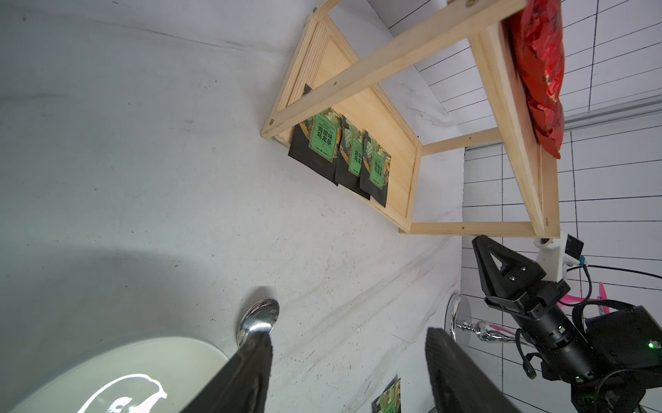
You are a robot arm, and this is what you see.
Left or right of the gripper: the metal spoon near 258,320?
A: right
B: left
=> B
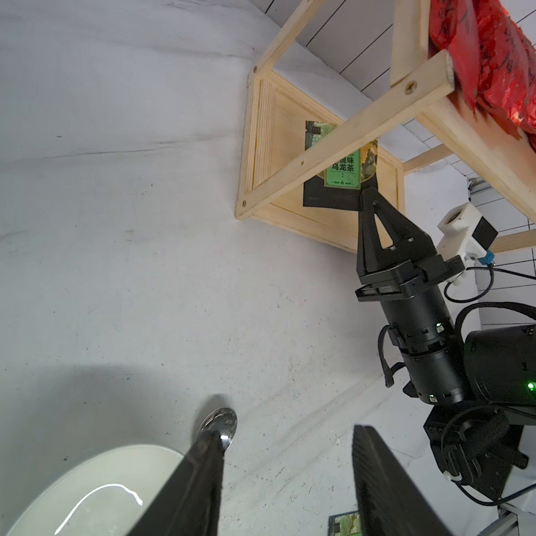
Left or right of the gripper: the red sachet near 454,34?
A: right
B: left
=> A
